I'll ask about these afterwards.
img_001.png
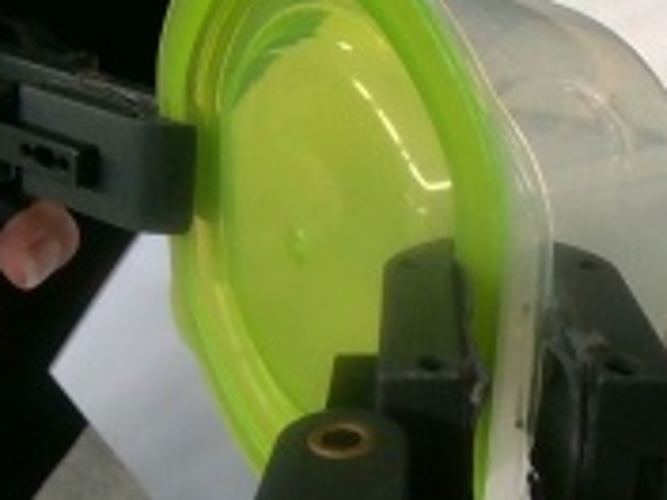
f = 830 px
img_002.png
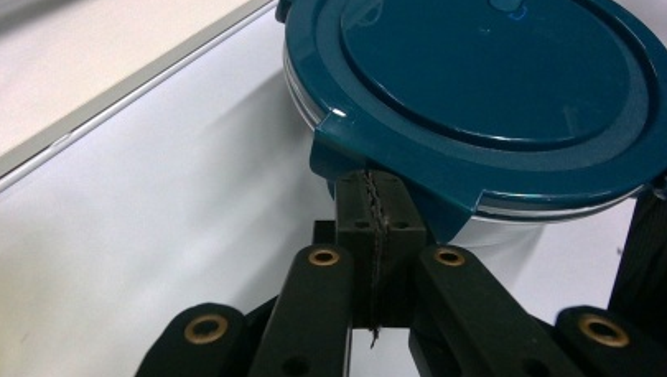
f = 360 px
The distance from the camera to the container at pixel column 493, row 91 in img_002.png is 118 mm.
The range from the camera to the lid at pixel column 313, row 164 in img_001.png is 143 mm.
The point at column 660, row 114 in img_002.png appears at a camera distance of 112 mm.
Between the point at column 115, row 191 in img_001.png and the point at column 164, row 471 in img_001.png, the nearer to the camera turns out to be the point at column 115, row 191 in img_001.png.
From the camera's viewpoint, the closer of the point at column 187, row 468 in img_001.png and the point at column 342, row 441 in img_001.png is the point at column 342, row 441 in img_001.png.
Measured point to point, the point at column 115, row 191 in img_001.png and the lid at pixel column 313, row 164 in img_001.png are 60 mm apart.
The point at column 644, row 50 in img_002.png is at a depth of 140 mm.
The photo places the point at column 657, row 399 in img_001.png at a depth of 69 mm.
